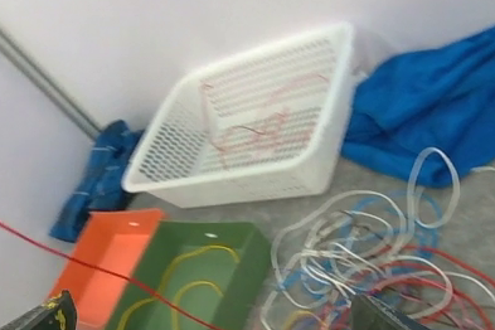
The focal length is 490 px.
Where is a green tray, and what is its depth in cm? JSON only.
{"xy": [238, 278], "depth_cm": 59.5}
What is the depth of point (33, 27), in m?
0.891
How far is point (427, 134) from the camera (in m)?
0.604
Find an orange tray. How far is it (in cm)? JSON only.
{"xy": [112, 243], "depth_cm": 88.4}
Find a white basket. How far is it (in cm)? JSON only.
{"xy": [250, 127], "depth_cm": 84.5}
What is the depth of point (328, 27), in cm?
69.9
